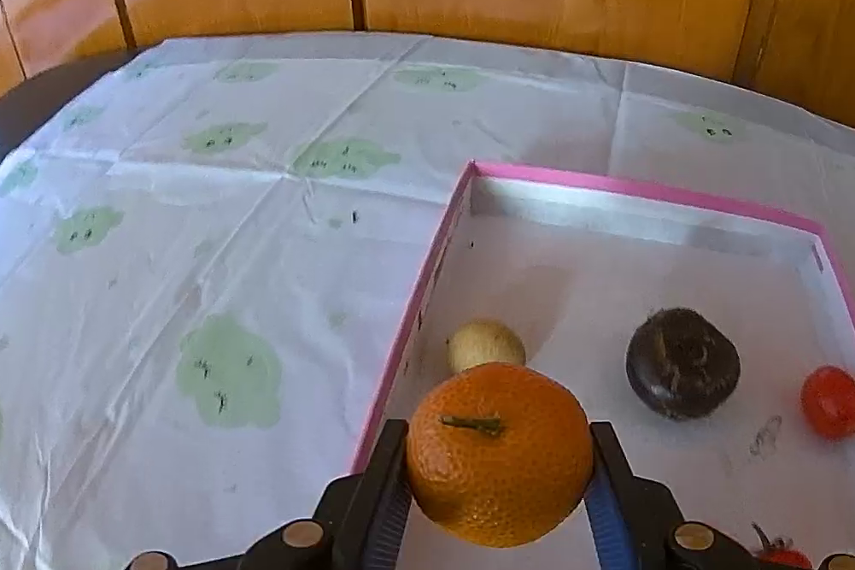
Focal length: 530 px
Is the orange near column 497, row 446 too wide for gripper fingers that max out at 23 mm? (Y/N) Y
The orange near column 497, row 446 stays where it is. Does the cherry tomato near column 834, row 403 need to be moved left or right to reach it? left
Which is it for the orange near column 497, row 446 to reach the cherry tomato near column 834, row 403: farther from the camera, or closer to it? farther
